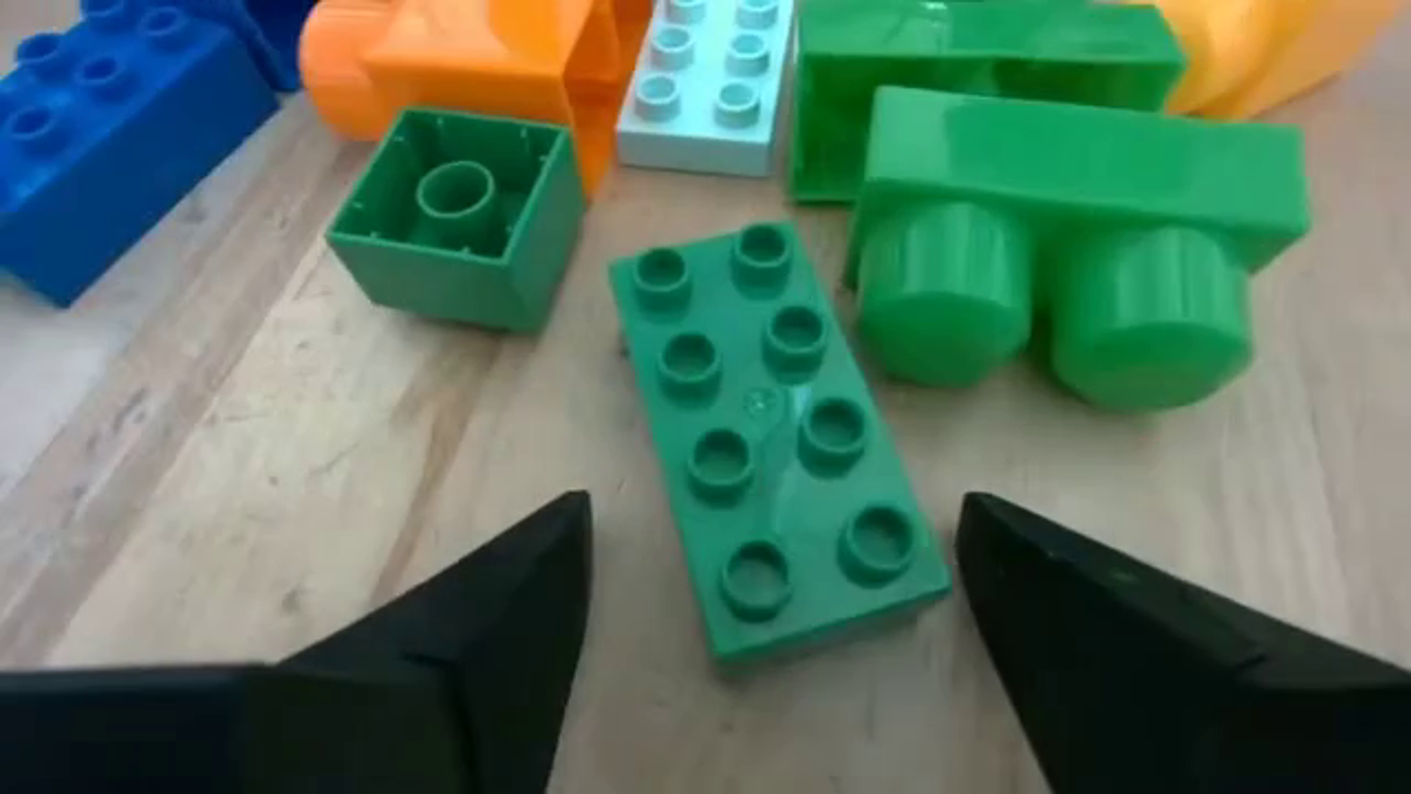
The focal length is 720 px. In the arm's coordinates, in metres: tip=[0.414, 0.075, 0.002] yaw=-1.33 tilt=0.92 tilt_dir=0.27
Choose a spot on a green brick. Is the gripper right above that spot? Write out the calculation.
Green brick: pixel (777, 437)
Where the gripper would land: (778, 521)
Gap right in the image ≈ 0.000 m
Gap up in the image ≈ 0.007 m
Image right, in the arm's axes = (cos(yaw), sin(yaw)) = (cos(-1.33), sin(-1.33)) = (0.238, -0.971)
Image up, in the arm's axes = (-sin(yaw), cos(yaw)) = (0.971, 0.238)
Move = gap right * image right + gap up * image up = 0.000 * (0.238, -0.971) + 0.007 * (0.971, 0.238) = (0.007, 0.002) m
Target = tip + move = (0.414, 0.075) + (0.007, 0.002) = (0.421, 0.077) m
Distance to move = sqrt(0.007^2 + 0.002^2) = 0.007 m
Lined up (within 0.02 m)? 0.007 < 0.02, so yes
